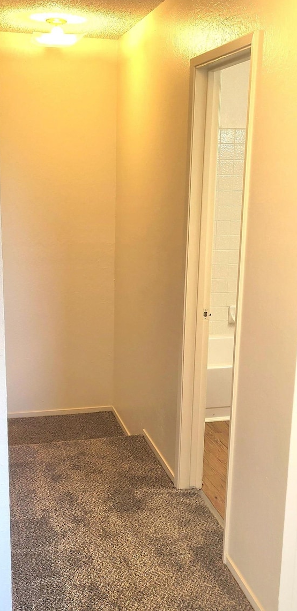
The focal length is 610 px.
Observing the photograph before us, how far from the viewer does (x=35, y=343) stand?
4825 mm

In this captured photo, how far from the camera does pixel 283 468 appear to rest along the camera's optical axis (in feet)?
6.90

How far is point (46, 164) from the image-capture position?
4603 millimetres

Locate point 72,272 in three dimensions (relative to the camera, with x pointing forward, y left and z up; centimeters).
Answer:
(481, 59, 26)

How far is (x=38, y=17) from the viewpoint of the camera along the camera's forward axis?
12.7 feet

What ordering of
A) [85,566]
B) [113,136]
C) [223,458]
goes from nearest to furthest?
[85,566] < [223,458] < [113,136]

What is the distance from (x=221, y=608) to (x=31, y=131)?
137 inches

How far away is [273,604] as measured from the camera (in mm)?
2192

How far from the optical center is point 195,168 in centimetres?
298

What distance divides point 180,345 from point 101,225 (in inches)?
74.1

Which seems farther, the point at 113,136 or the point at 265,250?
the point at 113,136

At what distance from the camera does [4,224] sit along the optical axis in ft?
15.0

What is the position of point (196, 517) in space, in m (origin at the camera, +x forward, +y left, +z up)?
(3.00, -0.24, -1.04)

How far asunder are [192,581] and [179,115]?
221cm

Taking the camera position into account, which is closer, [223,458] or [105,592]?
[105,592]

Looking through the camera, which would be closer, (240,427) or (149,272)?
(240,427)

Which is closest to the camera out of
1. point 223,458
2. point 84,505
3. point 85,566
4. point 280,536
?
point 280,536

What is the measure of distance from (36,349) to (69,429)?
681 mm

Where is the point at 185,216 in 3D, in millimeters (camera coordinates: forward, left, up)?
(3058, -186, 444)

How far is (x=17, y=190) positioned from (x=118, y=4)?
5.35ft

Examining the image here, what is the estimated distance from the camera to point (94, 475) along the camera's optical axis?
134 inches

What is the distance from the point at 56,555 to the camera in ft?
8.73

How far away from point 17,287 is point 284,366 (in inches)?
119
